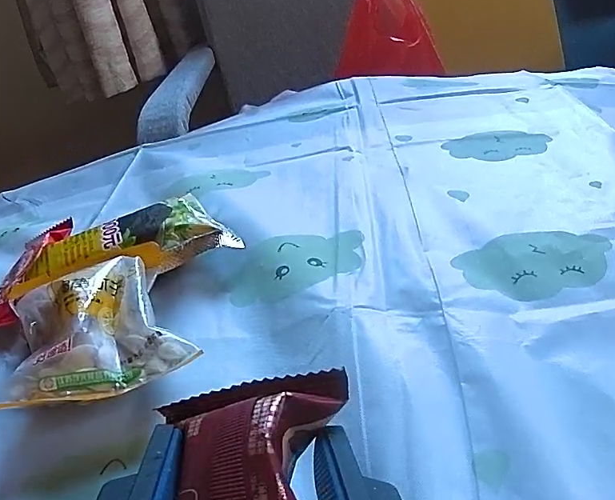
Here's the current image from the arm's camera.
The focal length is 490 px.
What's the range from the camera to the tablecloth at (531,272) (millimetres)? 183 millimetres
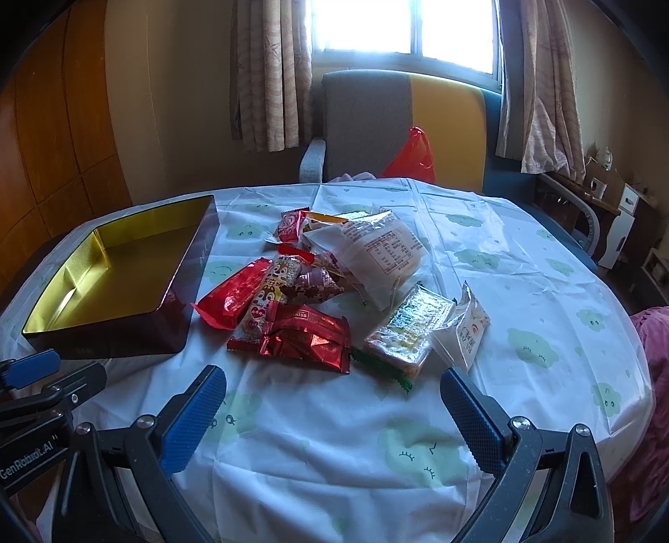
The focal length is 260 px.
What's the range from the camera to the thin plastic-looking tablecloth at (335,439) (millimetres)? 153 millimetres
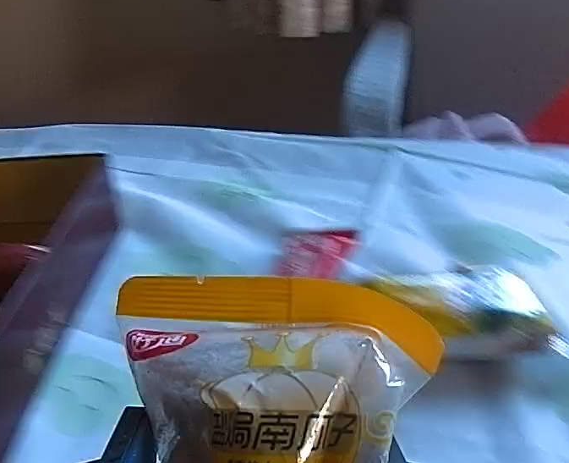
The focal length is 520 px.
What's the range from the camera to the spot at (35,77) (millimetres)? 1573 millimetres
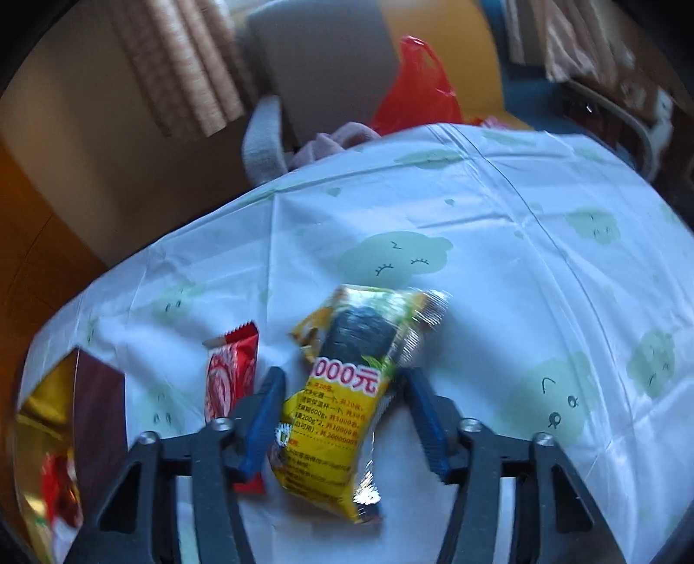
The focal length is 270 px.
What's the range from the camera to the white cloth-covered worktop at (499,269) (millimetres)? 138 millimetres
